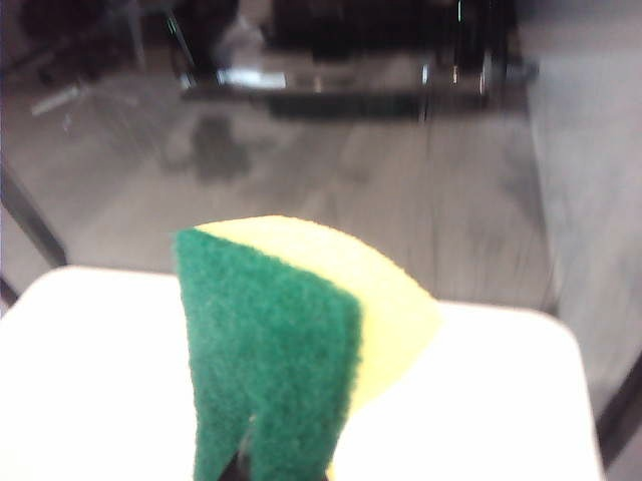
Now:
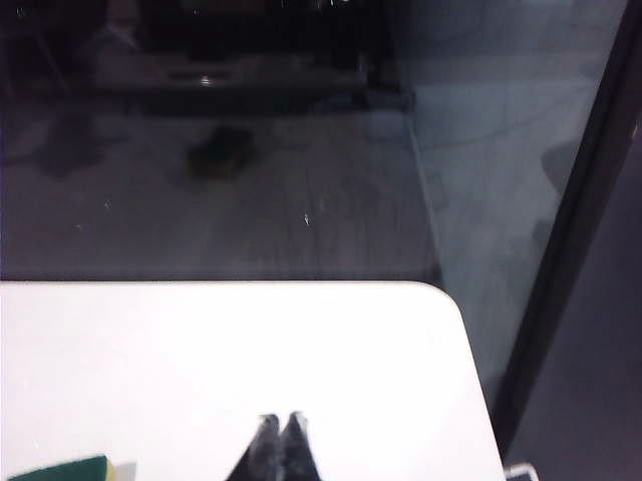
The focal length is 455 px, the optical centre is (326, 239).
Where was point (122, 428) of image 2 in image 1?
hidden
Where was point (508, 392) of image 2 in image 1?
[615, 421]
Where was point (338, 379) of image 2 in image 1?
[450, 411]
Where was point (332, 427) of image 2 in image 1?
[443, 457]
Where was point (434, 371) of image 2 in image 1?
[545, 417]
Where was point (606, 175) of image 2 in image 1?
out of view
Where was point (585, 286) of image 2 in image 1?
out of view
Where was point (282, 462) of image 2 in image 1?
on the gripper
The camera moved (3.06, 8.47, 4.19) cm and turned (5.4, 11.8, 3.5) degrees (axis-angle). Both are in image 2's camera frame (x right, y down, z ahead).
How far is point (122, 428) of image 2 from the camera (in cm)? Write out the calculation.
In image 1: hidden, so can't triangulate
Estimated depth ≈ 39.2 cm
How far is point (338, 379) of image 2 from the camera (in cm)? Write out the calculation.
In image 1: (450, 411)
Lens distortion: small
Corrected for the turn = (450, 411) rotated by (-5.4, -11.8, -3.5) degrees = (368, 449)
Disparity in y = 449 − 379 = 70 px
Pixels from centre = 449 − 239 = 210 px
Depth = (focal length × move down − pixels from centre × move ahead) ÷ disparity = (455 × 8.47 − 210 × 4.19) ÷ 70 = (3853.85 − 879.9) ÷ 70 = 2973.95 ÷ 70 = 42.5 cm
